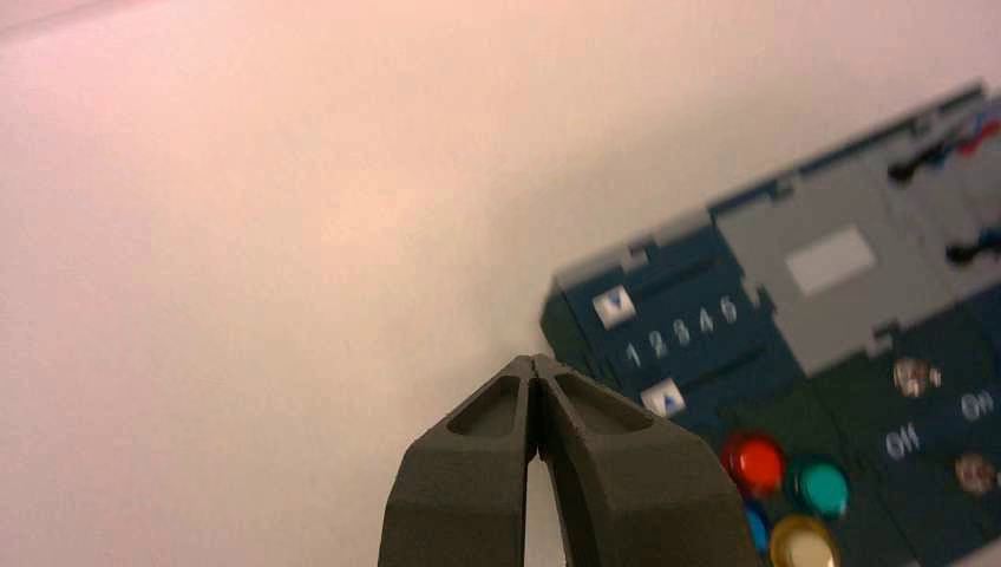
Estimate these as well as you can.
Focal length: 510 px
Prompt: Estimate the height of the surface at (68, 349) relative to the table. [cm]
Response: Approx. 0.0 cm.

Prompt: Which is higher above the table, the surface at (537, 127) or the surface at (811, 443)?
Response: The surface at (811, 443).

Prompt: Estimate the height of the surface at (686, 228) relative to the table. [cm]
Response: Approx. 8.7 cm.

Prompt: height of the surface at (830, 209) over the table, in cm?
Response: Approx. 8.6 cm.

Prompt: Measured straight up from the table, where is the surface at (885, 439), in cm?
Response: Approx. 8.7 cm.

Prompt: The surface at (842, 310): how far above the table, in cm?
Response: Approx. 8.6 cm.

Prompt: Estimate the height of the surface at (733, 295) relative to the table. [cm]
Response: Approx. 8.7 cm.

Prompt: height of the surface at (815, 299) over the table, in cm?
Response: Approx. 8.6 cm.

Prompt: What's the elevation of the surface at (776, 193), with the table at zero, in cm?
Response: Approx. 8.6 cm.

